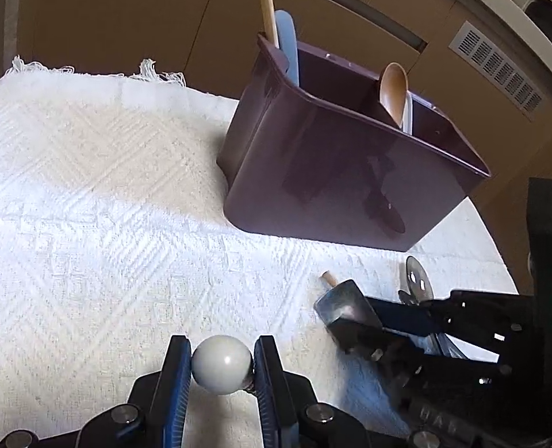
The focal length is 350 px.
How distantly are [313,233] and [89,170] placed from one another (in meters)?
0.161

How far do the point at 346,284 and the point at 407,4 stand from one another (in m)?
0.657

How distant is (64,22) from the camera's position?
0.668 m

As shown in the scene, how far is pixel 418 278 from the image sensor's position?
0.910 ft

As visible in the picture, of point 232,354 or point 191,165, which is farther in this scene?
point 191,165

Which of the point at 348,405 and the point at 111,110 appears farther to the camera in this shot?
the point at 111,110

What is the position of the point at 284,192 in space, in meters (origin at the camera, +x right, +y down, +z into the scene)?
(0.005, -0.019, 0.213)

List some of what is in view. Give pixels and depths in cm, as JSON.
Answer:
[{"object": "white cloth", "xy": [65, 232], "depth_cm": 17.5}, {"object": "white ball-ended utensil", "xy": [221, 365], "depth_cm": 10.5}, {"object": "purple caddy", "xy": [341, 175], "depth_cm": 20.9}]

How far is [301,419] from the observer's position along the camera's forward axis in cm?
7.6

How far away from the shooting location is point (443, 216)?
27.5cm

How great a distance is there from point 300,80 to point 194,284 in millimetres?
155

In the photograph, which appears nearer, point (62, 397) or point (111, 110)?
point (62, 397)

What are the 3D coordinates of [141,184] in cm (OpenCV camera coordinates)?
(-8.8, -2.7, 22.2)

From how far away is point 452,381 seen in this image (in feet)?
0.462

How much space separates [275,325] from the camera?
0.200 meters

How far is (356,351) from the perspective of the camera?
0.195 metres

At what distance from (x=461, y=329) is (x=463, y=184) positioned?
10.9 cm

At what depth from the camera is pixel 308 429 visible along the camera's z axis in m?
0.073
